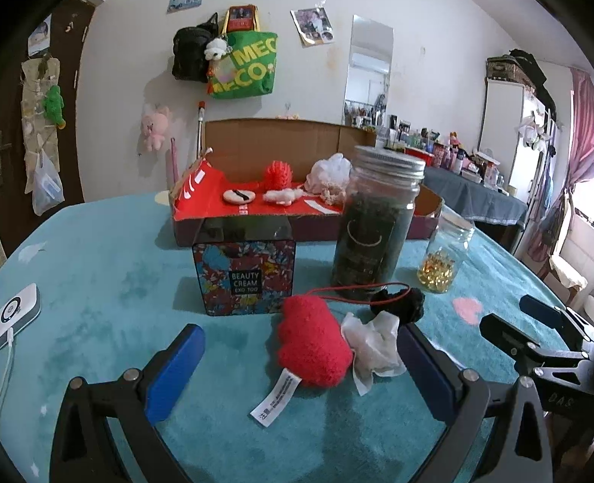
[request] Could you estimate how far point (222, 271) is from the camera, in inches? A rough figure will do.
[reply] I'd say 6 in.
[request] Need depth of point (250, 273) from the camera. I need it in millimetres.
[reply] Estimated at 156 mm.
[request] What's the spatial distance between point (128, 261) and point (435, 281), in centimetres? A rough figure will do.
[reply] Estimated: 34 cm.
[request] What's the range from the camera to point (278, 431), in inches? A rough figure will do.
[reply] Maybe 4 in.
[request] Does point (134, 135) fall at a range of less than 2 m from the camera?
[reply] Yes.
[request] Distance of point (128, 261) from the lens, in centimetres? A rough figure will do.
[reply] 21 cm from the camera.
